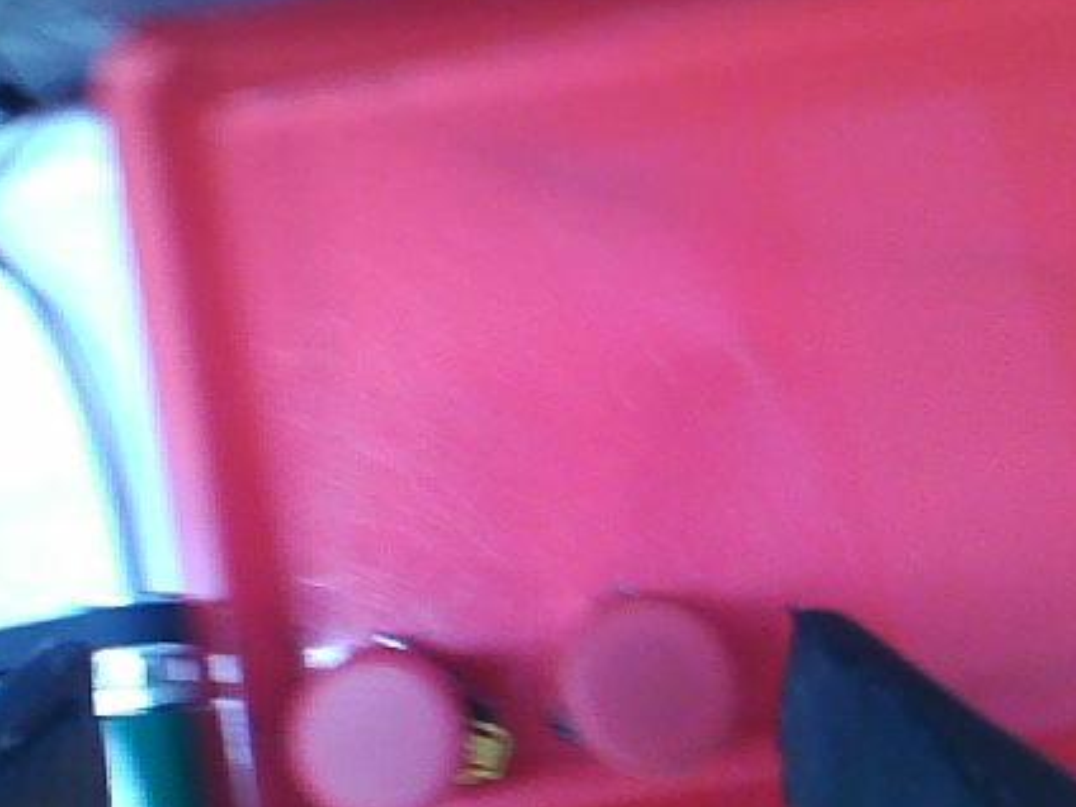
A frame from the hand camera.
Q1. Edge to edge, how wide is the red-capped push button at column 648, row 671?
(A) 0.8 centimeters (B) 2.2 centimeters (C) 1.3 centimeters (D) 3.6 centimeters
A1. D

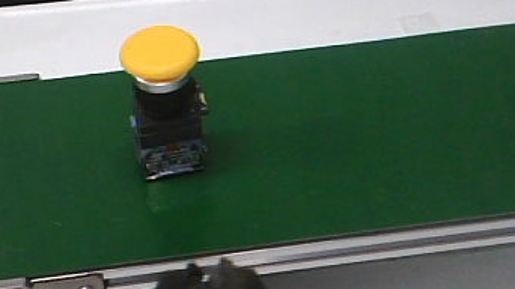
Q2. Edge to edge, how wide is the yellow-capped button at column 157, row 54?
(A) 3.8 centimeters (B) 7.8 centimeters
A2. A

